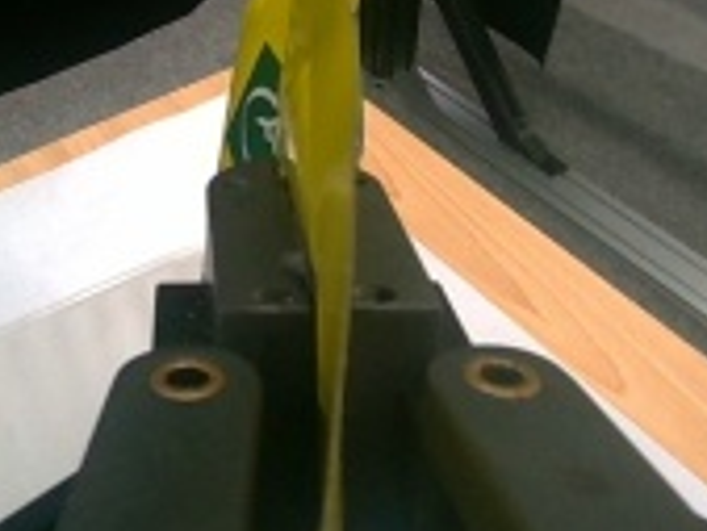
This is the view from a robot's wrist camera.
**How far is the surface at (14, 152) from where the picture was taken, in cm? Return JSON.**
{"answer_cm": 137.4}

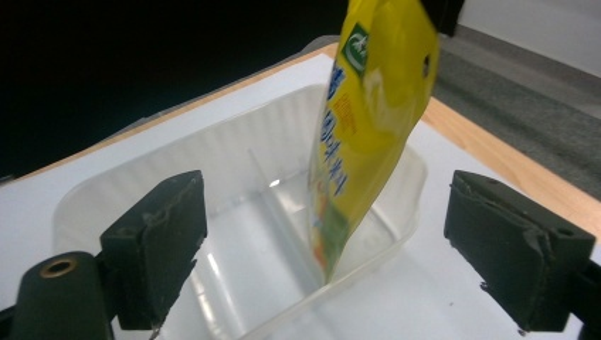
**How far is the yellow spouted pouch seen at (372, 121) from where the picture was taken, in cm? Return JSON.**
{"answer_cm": 13.2}

